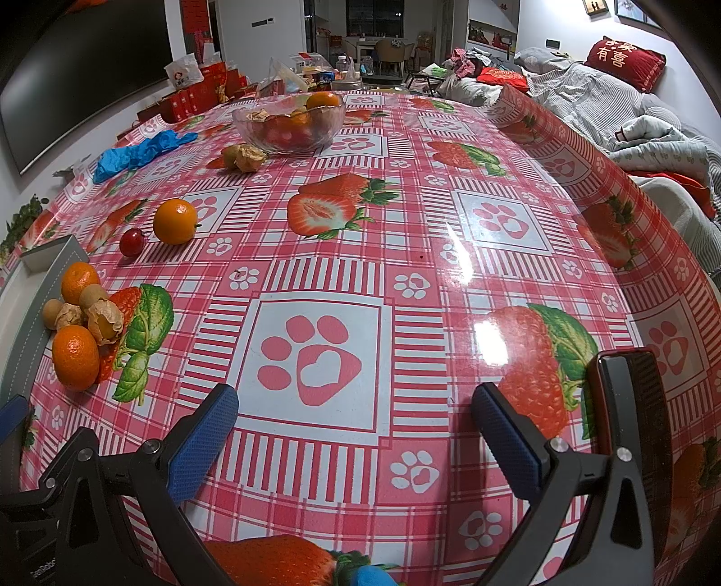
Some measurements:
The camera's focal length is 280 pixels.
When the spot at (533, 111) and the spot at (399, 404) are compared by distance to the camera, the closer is the spot at (399, 404).
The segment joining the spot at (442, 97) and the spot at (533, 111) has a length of 207.8 cm.
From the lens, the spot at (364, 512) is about 8.5 cm away.
